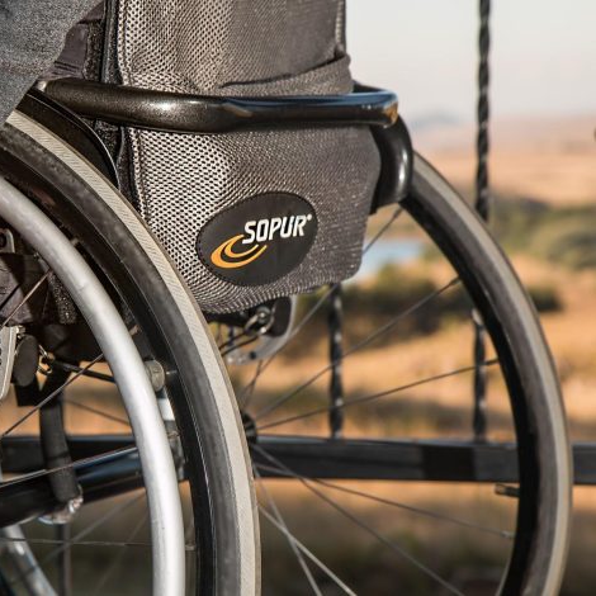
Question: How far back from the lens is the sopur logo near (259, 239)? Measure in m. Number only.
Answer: 1.219

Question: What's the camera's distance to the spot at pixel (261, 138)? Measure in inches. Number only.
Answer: 47.6

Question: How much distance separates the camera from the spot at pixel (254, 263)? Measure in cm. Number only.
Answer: 122.4

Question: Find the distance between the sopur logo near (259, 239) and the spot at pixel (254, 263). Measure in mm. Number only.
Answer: 16

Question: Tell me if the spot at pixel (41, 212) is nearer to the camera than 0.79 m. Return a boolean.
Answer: false

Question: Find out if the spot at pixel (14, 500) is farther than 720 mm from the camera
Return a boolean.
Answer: true

